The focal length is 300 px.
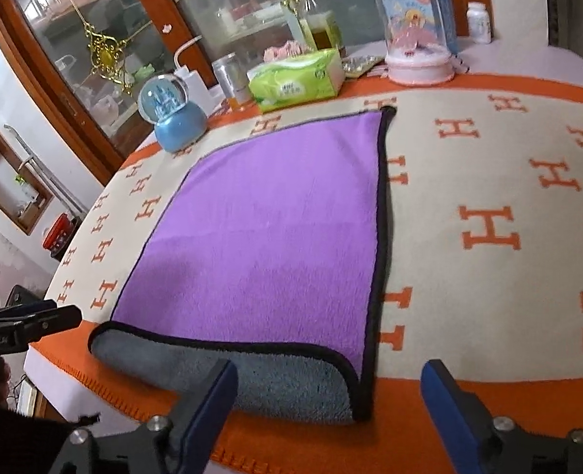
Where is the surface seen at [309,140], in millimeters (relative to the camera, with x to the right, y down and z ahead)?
(19, -117, 346)

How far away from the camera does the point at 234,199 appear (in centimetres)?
32.7

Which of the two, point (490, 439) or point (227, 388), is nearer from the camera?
point (490, 439)

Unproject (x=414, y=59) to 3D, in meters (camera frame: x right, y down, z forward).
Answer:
(0.166, -0.270, 0.353)

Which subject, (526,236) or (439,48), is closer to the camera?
(526,236)

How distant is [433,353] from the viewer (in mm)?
153

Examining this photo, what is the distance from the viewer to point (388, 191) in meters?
0.25

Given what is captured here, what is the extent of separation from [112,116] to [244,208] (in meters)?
1.34

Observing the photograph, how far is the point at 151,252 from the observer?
1.094 feet

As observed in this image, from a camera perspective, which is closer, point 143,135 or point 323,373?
point 323,373

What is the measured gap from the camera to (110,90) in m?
1.16

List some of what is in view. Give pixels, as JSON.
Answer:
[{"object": "pink glass dome", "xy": [418, 41]}]

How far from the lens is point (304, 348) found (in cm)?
17.5

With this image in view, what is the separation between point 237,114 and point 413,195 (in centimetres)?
40.5

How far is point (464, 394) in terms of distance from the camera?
7.3 centimetres

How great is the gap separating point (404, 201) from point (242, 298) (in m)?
0.16

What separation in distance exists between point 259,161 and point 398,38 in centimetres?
28.1

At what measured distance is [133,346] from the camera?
0.24 m
